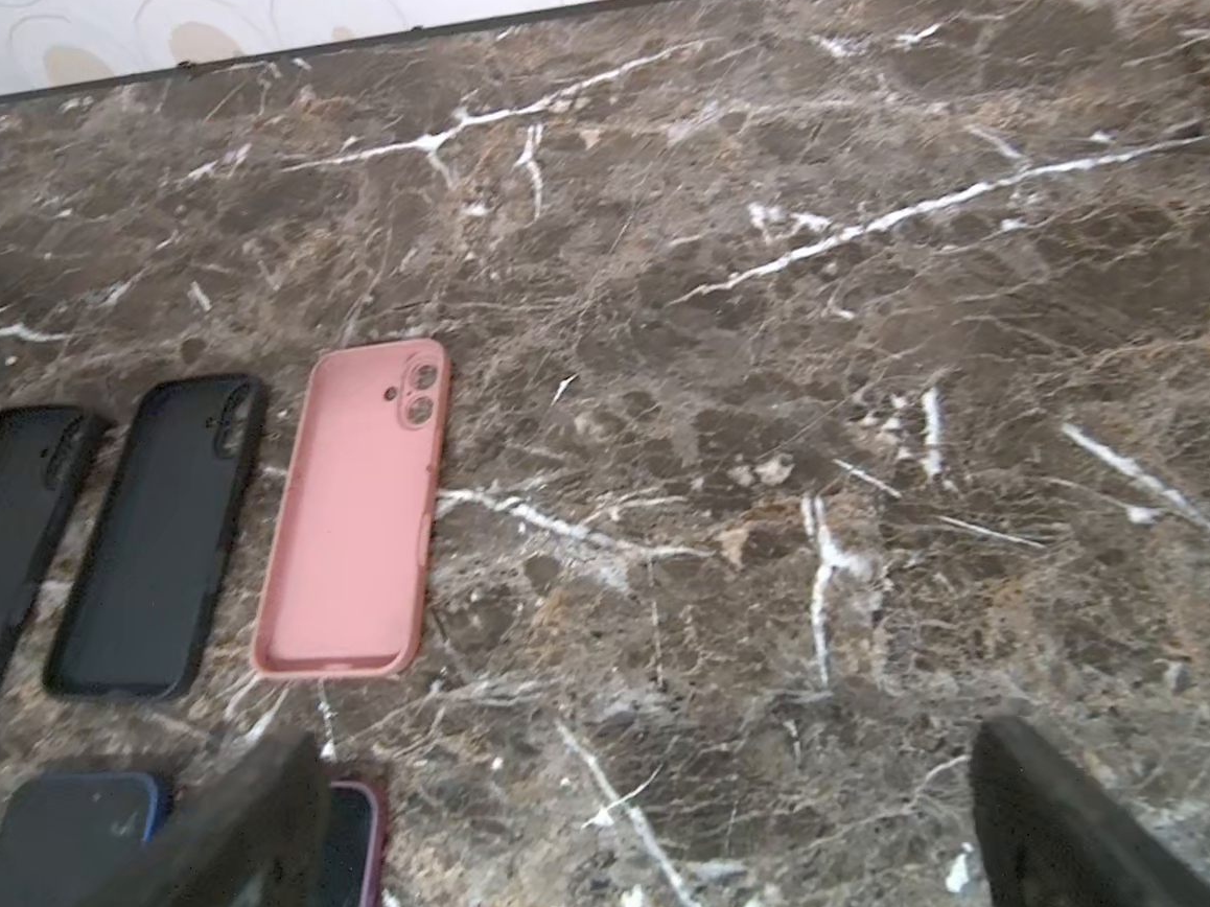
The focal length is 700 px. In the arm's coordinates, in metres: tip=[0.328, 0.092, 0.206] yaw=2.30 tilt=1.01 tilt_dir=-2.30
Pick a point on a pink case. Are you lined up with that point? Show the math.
Pink case: at (358, 509)
Spot straight below the gripper: (737, 782)
Error right in the image ≈ -0.171 m
Error up in the image ≈ 0.109 m
Image right, in the arm's axes = (cos(yaw), sin(yaw)) = (cos(2.30), sin(2.30)) = (-0.666, 0.746)
Image up, in the arm's axes = (-sin(yaw), cos(yaw)) = (-0.746, -0.666)
Move = error right × image right + error up × image up = -0.171 × (-0.666, 0.746) + 0.109 × (-0.746, -0.666) = (0.033, -0.200) m
New position = tip + move = (0.328, 0.092) + (0.033, -0.200) = (0.361, -0.108) m
Distance to move = √(0.033² + (-0.200)²) = 0.203 m
Lined up (within 0.02 m)? 0.203 ≥ 0.02, so no
